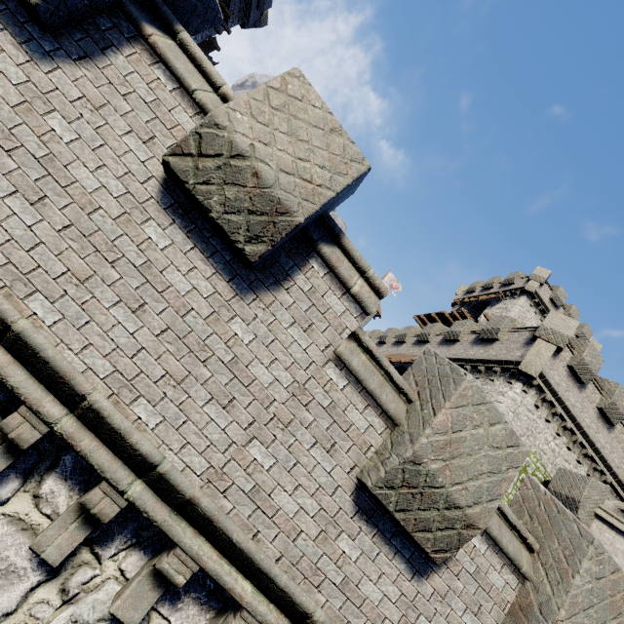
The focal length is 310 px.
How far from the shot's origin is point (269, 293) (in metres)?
3.55

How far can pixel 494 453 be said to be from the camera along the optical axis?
3754mm

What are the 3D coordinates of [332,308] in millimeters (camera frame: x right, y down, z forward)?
(255, -41, 3789)

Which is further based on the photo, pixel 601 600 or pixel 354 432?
pixel 601 600

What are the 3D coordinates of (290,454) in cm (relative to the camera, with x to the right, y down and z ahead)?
(-24, 159, 347)

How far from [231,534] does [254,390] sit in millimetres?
1419

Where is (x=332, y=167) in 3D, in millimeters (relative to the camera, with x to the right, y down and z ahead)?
(228, -1577, 3398)

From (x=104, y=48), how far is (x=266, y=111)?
5.99ft

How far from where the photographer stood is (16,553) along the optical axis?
2.98 m

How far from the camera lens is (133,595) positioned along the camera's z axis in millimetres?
3139

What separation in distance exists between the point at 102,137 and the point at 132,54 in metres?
1.03

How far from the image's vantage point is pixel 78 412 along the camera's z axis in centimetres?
293

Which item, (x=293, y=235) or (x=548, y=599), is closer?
(x=293, y=235)

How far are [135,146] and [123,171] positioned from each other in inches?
11.8

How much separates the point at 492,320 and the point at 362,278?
19039 mm

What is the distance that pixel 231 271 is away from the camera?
11.3ft

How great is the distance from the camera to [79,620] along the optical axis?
10.2ft

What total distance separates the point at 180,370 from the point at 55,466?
1590 mm

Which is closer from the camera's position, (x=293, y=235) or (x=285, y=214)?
(x=285, y=214)

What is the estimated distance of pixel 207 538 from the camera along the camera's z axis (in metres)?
3.22

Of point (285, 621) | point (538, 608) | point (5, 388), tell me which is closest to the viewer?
point (5, 388)

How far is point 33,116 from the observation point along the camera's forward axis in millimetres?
2975

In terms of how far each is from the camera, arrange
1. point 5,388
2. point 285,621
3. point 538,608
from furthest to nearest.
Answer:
point 538,608 → point 285,621 → point 5,388
